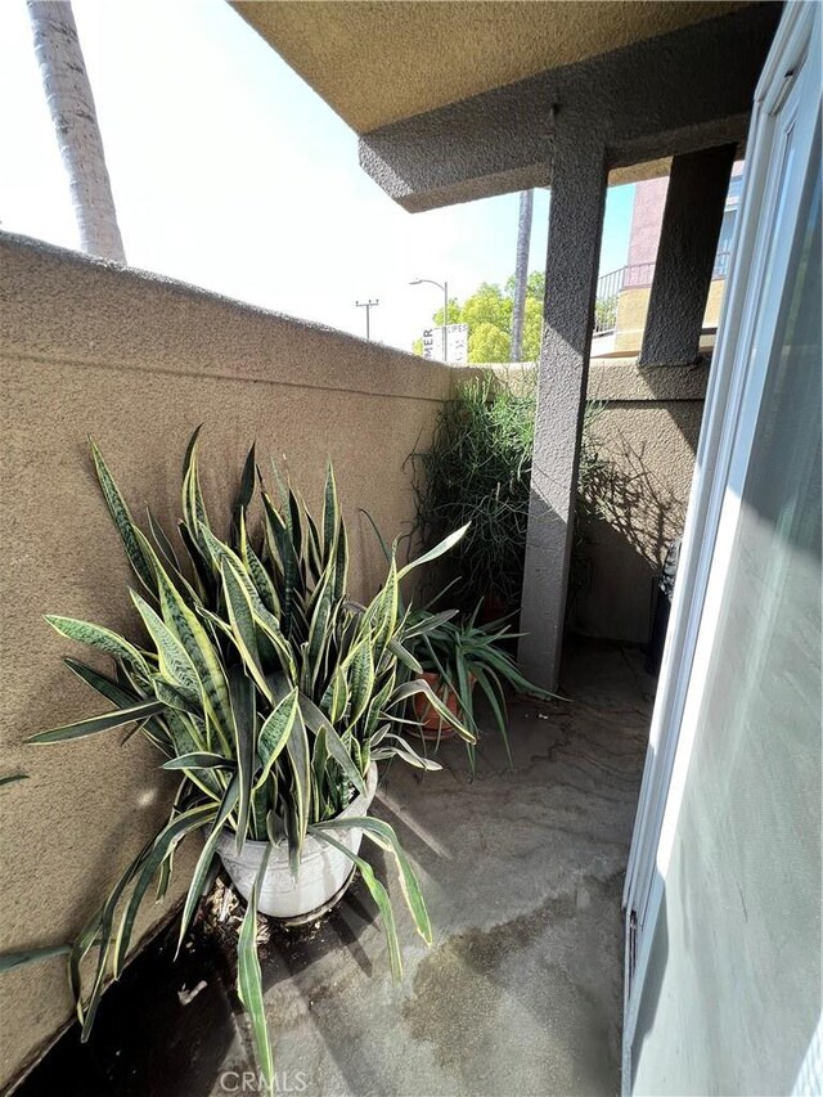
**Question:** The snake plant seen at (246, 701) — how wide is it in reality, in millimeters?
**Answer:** I'd say 810 mm.

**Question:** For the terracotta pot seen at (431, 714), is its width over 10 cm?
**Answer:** Yes.

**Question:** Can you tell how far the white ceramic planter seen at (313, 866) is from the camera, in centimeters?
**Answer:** 114.4 cm, roughly.

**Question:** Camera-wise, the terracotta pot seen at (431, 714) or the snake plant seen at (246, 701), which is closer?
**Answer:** Looks like the snake plant.

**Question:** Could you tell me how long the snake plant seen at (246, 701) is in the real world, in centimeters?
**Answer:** My estimate is 122.0 cm.

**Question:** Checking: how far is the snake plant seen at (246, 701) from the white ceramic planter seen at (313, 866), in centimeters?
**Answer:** It's about 44.9 cm.

